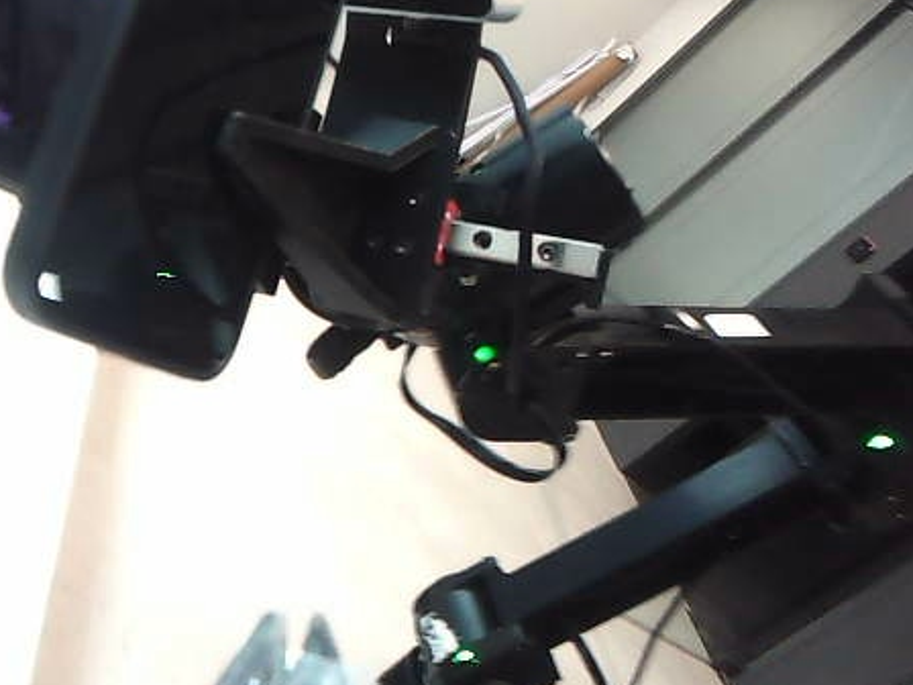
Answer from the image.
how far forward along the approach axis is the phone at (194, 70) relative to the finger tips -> The forward offset of the phone at (194, 70) from the gripper's fingertips along the approach axis is 15.1 centimetres.
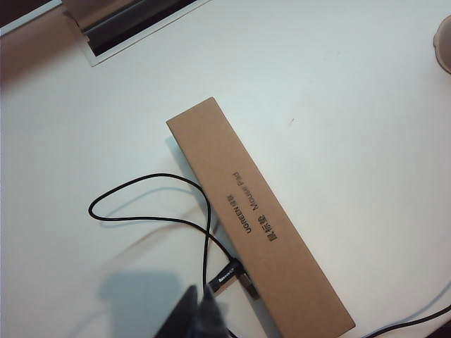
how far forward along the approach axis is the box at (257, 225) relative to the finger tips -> The forward offset of the box at (257, 225) from the gripper's fingertips along the approach axis is 20.2 centimetres.
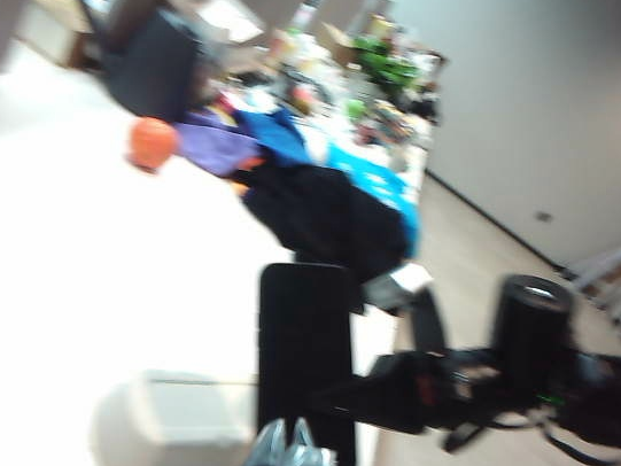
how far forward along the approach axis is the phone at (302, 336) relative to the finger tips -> The forward offset of the phone at (302, 336) from the gripper's fingertips along the approach axis is 25.4 centimetres.
